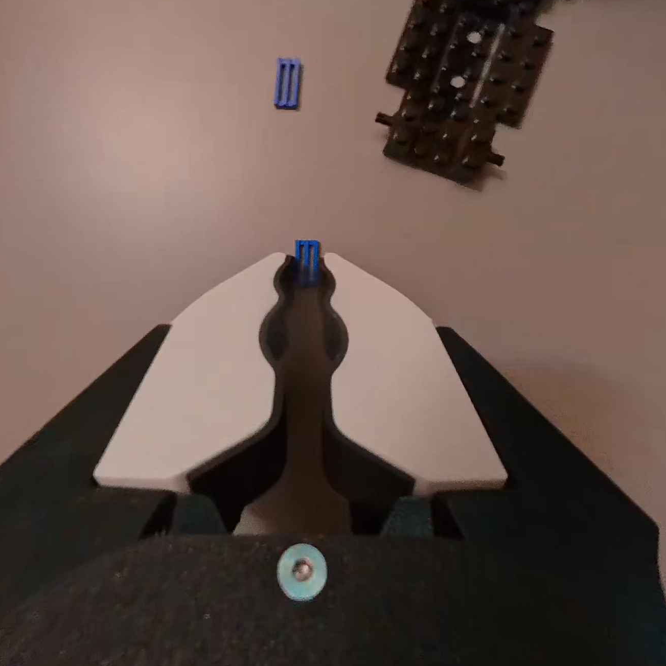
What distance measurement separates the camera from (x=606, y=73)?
5.44 inches

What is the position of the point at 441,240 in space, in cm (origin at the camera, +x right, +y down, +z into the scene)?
(3.7, -3.4, 14.5)

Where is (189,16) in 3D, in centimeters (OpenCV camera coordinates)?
(-5.1, -11.3, 13.0)

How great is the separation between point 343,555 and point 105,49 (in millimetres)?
171

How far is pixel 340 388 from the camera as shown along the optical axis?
0.265 feet

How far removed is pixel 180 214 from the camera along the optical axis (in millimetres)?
140

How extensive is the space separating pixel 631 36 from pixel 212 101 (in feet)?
0.48

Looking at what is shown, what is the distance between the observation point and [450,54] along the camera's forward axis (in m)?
0.14

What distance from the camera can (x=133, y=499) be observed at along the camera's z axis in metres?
0.06

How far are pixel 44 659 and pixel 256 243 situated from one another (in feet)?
0.39

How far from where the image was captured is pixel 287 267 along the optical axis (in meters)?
0.12

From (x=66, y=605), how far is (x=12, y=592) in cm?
1.0

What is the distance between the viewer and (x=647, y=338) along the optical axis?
0.15m

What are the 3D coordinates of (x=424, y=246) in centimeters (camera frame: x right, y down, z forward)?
(3.1, -3.2, 14.5)

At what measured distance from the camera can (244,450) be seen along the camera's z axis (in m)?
0.07

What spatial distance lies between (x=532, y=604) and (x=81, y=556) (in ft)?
0.18

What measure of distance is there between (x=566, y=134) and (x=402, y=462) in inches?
5.29

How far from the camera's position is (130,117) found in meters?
0.14
